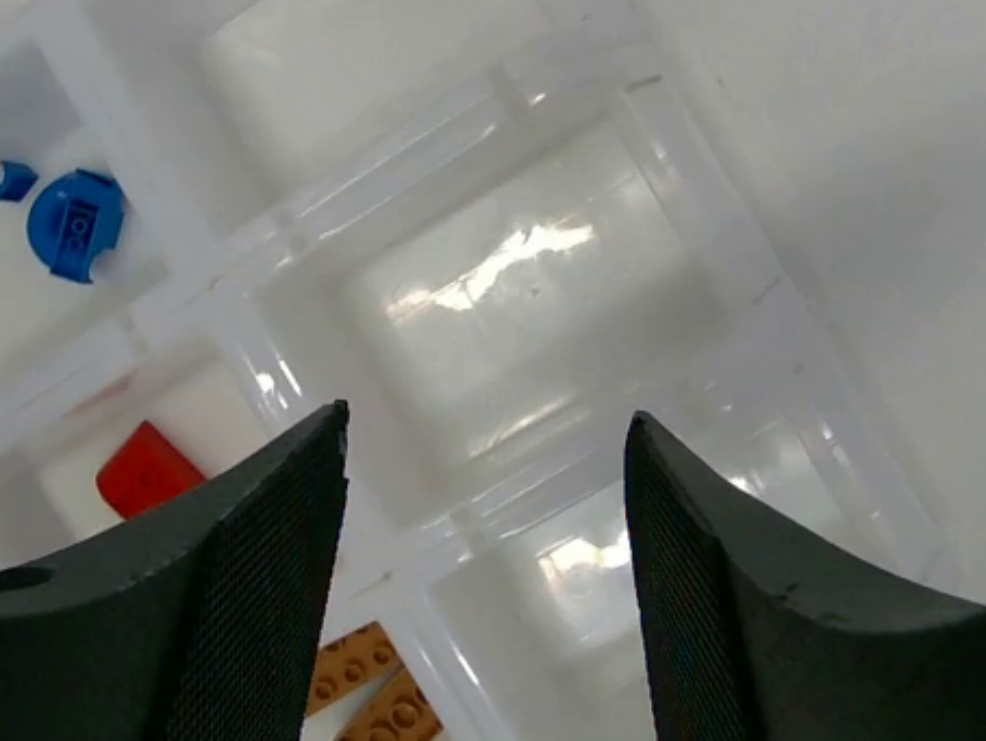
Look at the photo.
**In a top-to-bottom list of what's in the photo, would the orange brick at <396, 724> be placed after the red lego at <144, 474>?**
yes

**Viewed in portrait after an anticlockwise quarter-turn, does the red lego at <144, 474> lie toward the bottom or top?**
bottom

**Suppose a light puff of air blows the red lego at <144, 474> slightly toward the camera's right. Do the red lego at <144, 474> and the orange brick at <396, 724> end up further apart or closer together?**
closer together

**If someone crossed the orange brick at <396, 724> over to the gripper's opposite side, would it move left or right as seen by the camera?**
right

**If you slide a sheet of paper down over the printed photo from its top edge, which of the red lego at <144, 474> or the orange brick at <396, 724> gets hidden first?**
the red lego

